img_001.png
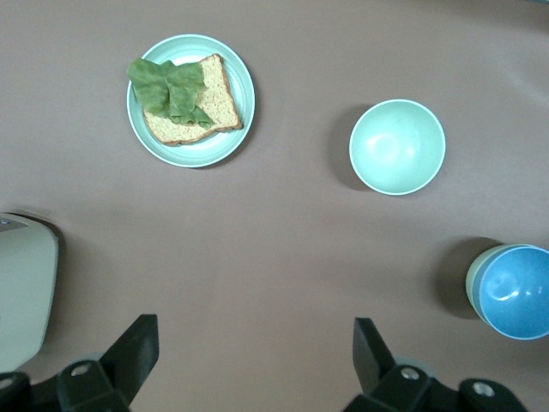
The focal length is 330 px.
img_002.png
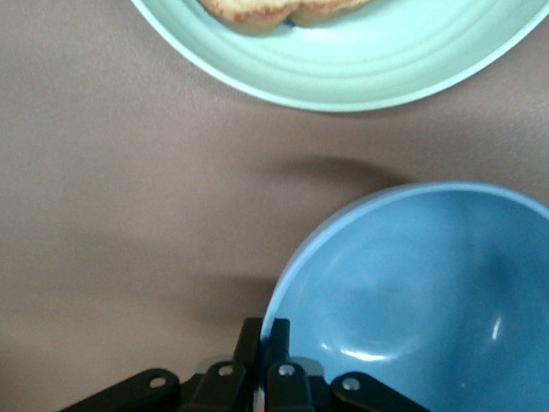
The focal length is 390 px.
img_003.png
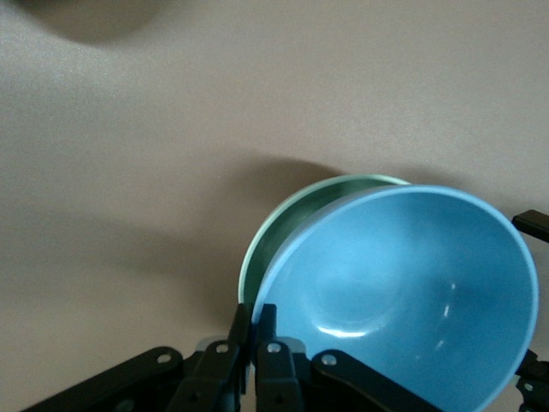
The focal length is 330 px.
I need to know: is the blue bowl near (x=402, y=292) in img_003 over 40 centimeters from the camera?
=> Nope
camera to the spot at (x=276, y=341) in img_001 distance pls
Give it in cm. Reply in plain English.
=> About 56.3 centimeters.
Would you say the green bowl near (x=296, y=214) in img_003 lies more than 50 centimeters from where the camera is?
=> Nope
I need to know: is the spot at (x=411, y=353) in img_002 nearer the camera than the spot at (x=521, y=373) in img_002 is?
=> Nope
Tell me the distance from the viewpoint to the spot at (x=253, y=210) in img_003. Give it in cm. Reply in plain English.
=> Depth: 22.6 centimeters.
